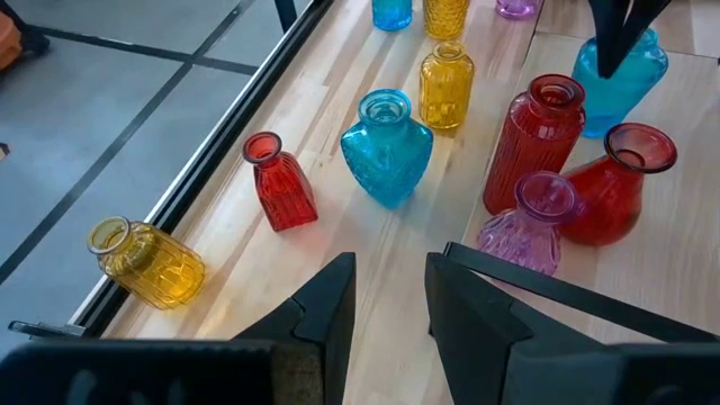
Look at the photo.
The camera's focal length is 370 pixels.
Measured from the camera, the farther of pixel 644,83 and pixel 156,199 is pixel 156,199.
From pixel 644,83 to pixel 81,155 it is 2.15 m.
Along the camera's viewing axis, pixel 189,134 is 1.73 m out.
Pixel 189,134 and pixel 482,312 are 1.90 m apart.
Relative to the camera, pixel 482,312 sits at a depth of 0.07 m.
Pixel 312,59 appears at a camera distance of 0.56 m.
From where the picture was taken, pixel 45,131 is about 1.86 m away.
